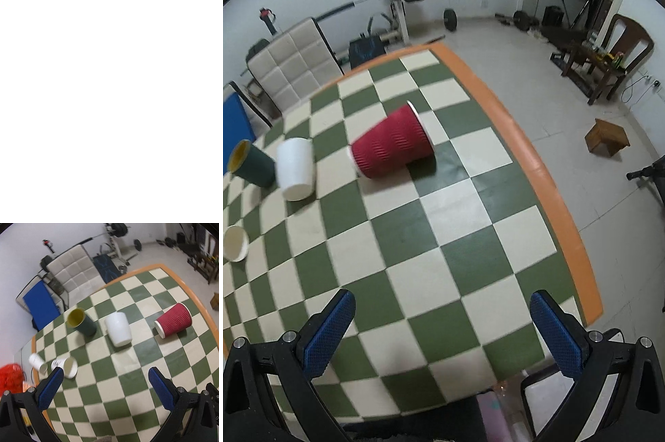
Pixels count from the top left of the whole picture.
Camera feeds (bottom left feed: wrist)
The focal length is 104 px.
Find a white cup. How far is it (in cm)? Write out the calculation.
Position in the image: (119, 329)
Edges: (107, 332), (129, 325)
Size in pixels = √((129 - 107)² + (332 - 325)²) = 23 px
True size ≈ 7.0 cm
Distance from the camera = focal length · true size / size in pixels = 104 · 7.0 / 23 = 31.7 cm
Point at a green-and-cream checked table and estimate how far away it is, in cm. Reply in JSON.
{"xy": [138, 361], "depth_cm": 30.6}
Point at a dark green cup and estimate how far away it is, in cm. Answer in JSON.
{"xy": [81, 324], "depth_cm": 30.1}
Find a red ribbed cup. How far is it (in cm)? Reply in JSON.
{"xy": [174, 322], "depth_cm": 24.2}
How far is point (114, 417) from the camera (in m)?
0.268
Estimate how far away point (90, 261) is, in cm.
79.2
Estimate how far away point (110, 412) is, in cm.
27.9
